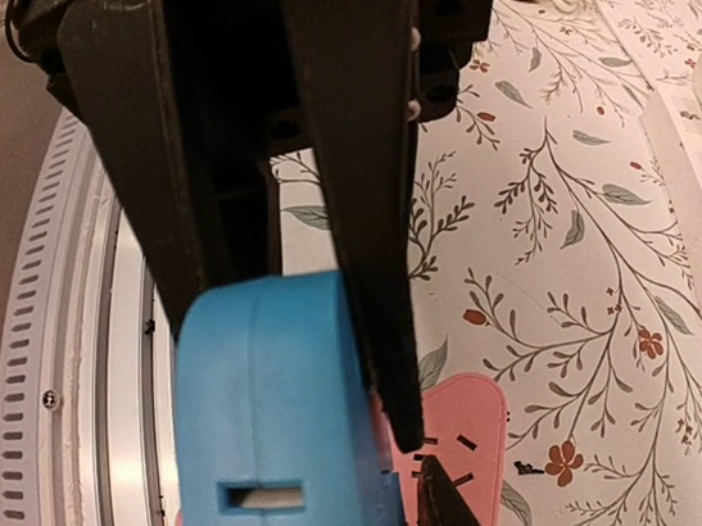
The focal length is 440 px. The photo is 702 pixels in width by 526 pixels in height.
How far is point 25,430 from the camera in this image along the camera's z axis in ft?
0.600

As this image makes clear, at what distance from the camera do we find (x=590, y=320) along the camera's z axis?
0.611 feet

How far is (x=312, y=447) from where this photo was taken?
0.034 metres

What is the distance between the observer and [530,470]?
15.9 centimetres

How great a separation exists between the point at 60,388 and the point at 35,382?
0.84 inches

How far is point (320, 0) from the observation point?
2.02 inches

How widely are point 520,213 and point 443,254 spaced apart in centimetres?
4.9

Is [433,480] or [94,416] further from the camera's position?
[94,416]

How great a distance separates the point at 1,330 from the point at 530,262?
0.312m

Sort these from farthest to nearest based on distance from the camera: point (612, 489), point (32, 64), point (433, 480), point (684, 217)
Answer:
point (32, 64)
point (684, 217)
point (612, 489)
point (433, 480)

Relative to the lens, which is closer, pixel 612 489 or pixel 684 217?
pixel 612 489

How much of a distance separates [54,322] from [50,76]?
0.648 feet

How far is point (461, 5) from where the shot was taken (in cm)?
8.1

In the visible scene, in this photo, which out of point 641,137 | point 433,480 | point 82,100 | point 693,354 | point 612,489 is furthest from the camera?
point 641,137

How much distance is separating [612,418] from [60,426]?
26.9 cm

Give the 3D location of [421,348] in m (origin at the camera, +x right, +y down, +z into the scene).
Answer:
(0.031, 0.038, 0.191)

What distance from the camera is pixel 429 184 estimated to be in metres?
0.233

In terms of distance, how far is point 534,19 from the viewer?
0.307 meters

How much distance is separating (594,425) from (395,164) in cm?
17.1

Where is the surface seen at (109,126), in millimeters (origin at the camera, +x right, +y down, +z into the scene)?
(-34, -19, 53)

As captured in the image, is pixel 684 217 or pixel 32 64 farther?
pixel 32 64

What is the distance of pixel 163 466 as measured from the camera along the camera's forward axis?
6.87 inches

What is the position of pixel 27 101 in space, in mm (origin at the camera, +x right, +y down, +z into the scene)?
(-324, -157, 334)
